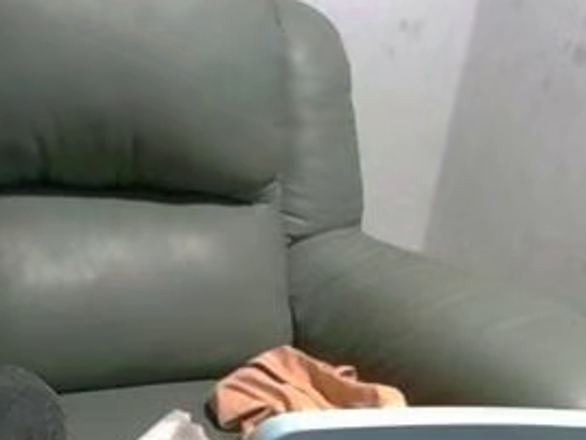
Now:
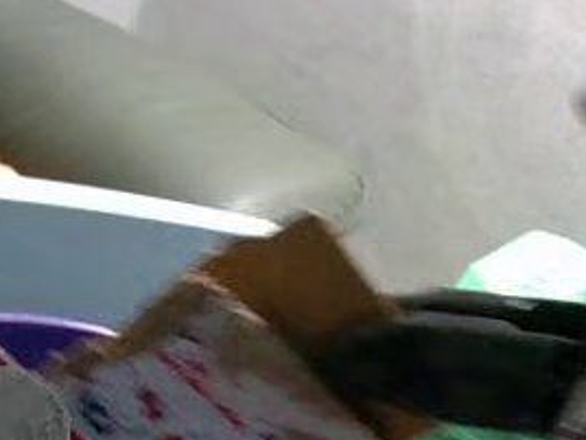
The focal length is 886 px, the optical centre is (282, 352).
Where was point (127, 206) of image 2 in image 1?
[564, 421]
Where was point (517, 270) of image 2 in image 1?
out of view
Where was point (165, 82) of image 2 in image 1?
[501, 303]
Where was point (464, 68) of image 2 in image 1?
out of view
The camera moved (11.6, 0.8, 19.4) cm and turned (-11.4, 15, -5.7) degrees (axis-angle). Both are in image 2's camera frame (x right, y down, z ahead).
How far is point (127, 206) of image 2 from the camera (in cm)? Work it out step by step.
In image 1: (564, 421)
Lens distortion: small
Without the rotation = (564, 421) rotated by (11.4, -15, 5.7) degrees = (324, 259)
Shift in x = 324 - 127 = 197 px
Pixels from centre = 324 - 282 = 42 px
Depth = (focal length * move right - pixels from centre * move ahead) / shift = (886 * 11.6 - 42 * 19.4) / 197 = (10277.6 - 814.8) / 197 = 9462.8 / 197 = 48.0 cm
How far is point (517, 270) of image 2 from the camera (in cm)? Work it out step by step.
In image 1: out of view, so can't triangulate
Depth by eye ≈ 78.9 cm
